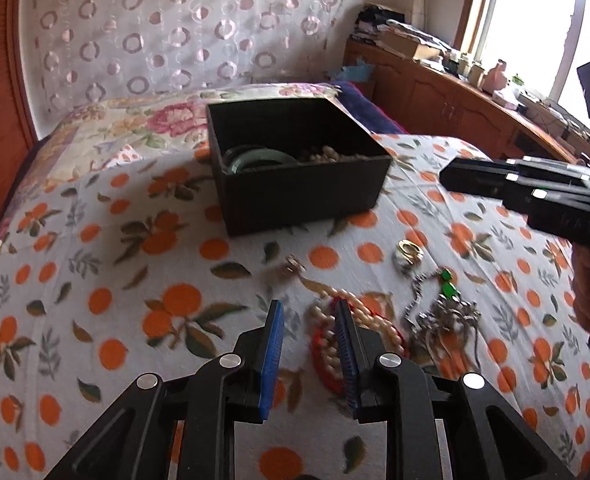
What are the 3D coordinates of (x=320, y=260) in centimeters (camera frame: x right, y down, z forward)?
(1.8, 1.4, 19.5)

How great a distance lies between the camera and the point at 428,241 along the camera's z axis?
219 mm

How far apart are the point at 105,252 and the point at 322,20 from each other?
7.178ft

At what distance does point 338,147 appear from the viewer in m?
0.259

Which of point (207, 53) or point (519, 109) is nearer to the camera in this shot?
point (519, 109)

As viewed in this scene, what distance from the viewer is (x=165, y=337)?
14.4 cm

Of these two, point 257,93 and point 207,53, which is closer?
point 257,93

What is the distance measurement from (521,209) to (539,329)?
144 mm

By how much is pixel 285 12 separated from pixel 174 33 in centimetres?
78.8

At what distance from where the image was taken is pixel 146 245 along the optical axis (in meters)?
0.188

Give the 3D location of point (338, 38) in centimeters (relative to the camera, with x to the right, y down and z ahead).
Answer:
(31.8, -158.9, 174.3)

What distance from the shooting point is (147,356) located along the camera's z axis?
135mm

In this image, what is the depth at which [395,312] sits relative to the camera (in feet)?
0.561

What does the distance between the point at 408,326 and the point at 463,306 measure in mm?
45

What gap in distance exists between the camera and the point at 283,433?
4.57 inches

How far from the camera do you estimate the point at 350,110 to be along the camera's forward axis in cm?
112.6

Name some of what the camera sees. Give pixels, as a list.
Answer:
- green bangle (257,158)
- bead bracelet (376,323)

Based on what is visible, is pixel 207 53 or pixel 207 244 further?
pixel 207 53
